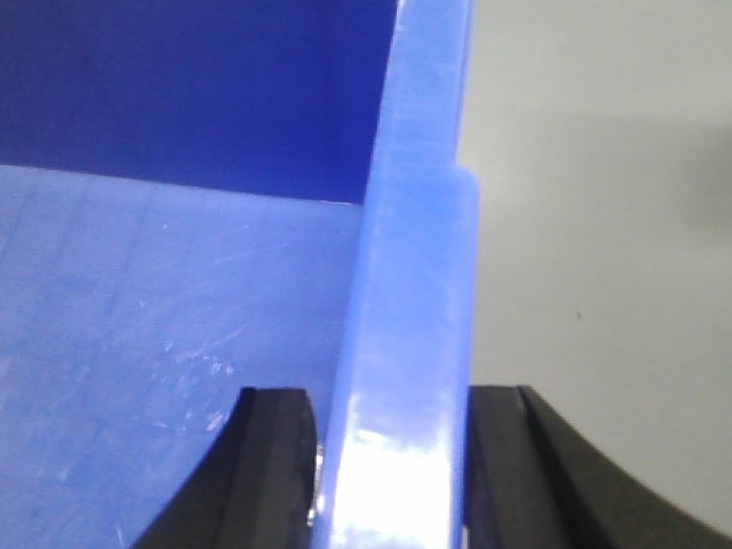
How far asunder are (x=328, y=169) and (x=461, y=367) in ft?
0.644

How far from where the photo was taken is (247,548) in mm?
74

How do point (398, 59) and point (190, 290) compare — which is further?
point (190, 290)

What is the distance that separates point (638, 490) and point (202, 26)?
0.682 feet

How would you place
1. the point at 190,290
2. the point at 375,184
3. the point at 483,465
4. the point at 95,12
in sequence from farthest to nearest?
the point at 190,290, the point at 95,12, the point at 375,184, the point at 483,465

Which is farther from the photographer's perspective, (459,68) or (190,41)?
(190,41)

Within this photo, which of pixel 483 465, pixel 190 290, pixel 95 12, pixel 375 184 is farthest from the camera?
pixel 190 290

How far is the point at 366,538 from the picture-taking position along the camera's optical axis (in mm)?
87

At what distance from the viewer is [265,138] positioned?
10.33 inches

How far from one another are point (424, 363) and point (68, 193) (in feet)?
0.905

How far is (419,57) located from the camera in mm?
131

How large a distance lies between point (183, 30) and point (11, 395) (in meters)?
0.175

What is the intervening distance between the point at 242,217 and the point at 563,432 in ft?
0.783

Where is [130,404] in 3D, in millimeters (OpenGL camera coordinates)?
(-101, -55, -265)

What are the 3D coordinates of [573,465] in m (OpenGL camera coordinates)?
(0.029, -0.027, -0.085)

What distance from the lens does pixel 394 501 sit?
0.292ft

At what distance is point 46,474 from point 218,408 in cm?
7.3

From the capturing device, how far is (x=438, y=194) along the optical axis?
11.7cm

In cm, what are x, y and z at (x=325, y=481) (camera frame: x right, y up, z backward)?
(-0.6, -3.1, -9.1)

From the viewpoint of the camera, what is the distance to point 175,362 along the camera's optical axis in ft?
0.893

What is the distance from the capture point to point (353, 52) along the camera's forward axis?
0.725 feet

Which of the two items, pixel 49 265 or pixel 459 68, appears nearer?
pixel 459 68

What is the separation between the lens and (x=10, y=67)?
0.256 meters
